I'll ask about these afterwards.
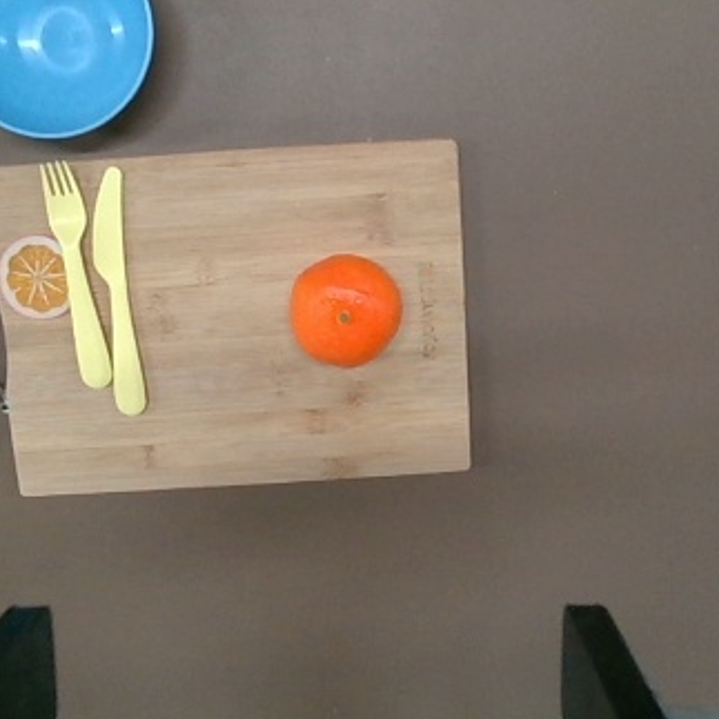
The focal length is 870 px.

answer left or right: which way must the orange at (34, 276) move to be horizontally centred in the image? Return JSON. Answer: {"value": "right"}
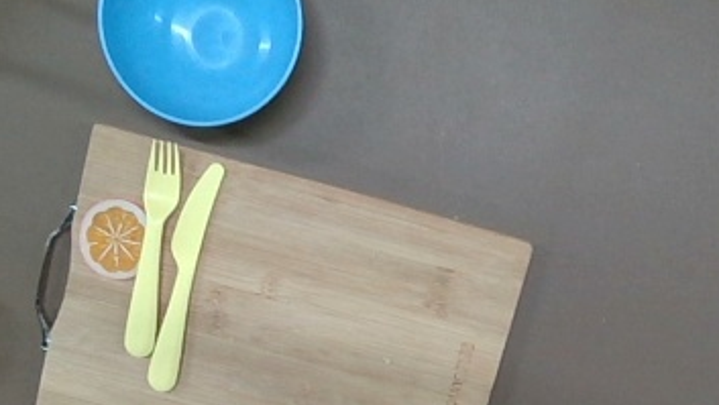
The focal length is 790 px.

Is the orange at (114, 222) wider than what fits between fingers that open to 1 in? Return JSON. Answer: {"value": true}
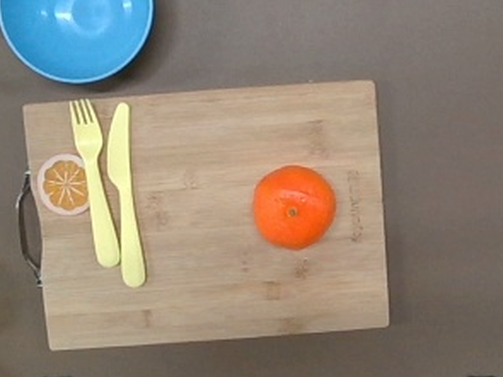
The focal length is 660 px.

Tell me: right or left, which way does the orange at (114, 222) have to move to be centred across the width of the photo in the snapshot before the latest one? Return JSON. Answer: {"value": "right"}
